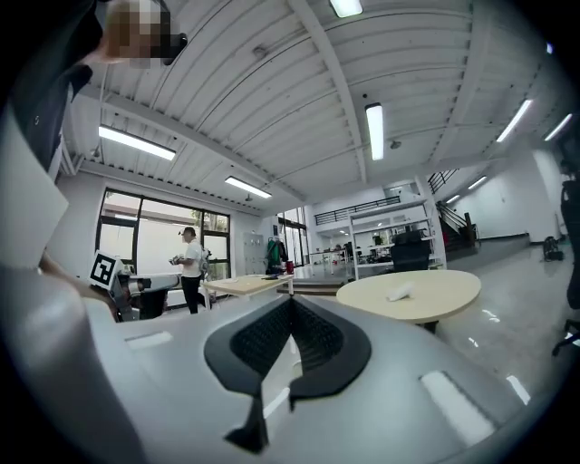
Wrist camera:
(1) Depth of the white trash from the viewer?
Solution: 0.6 metres
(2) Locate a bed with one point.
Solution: bed not found
